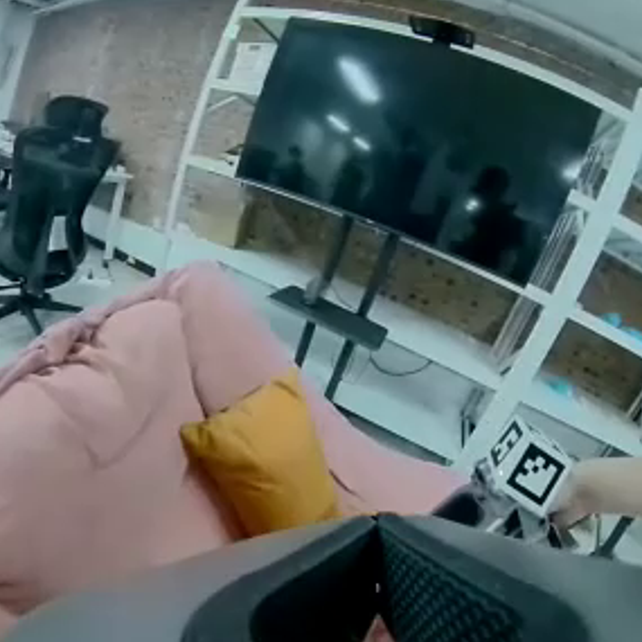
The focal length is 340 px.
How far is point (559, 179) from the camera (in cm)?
100.9
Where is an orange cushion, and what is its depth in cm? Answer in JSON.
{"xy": [260, 453], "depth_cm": 40.5}
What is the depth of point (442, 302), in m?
2.071
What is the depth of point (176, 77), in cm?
203.8
